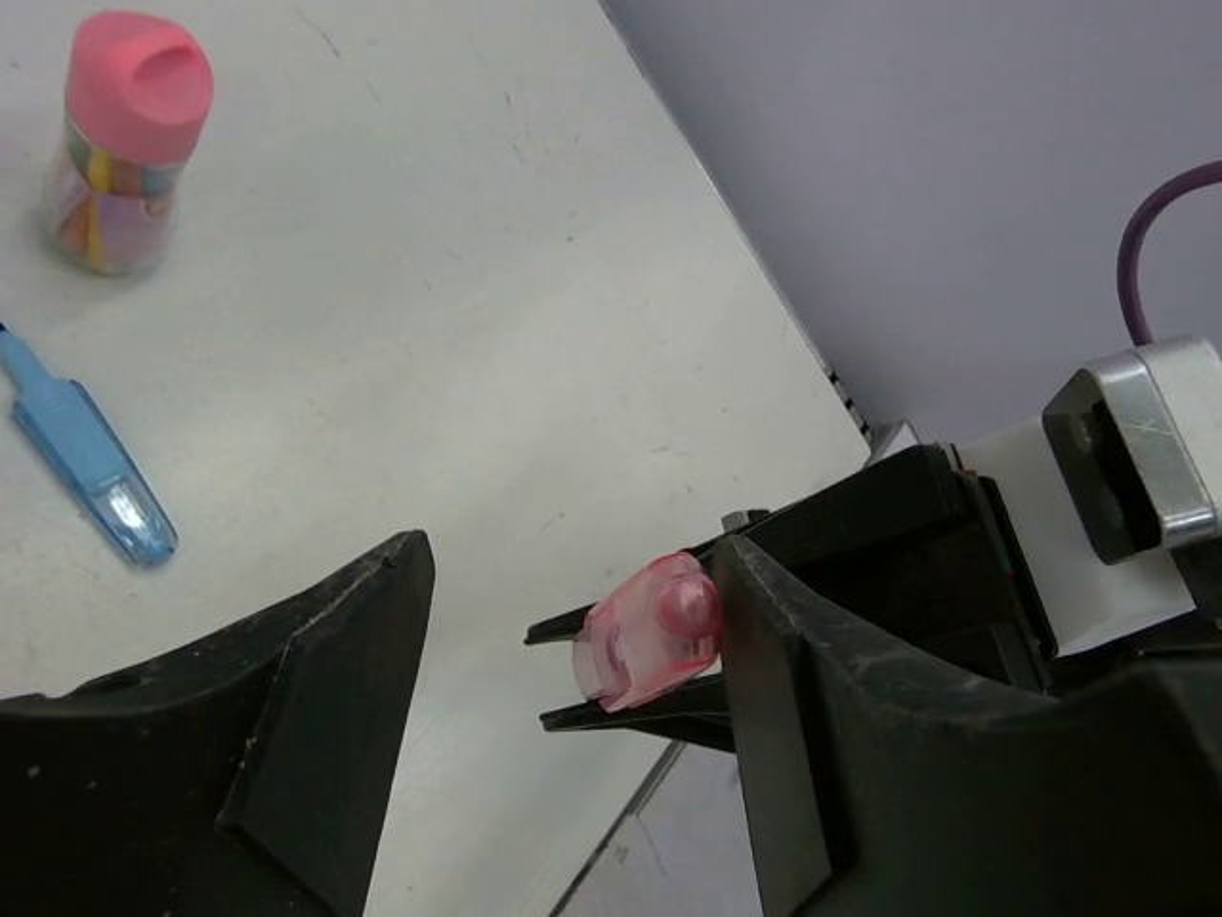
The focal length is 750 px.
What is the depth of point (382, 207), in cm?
44.1
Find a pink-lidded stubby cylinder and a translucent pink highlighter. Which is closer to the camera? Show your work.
Pink-lidded stubby cylinder: at (138, 100), depth ≈ 24.5 cm
Translucent pink highlighter: at (652, 635), depth ≈ 14.3 cm
Compare the depths: 14.3 < 24.5
Answer: translucent pink highlighter
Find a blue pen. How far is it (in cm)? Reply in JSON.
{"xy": [58, 411], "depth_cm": 30.3}
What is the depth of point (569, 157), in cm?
55.4
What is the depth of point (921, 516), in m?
0.190
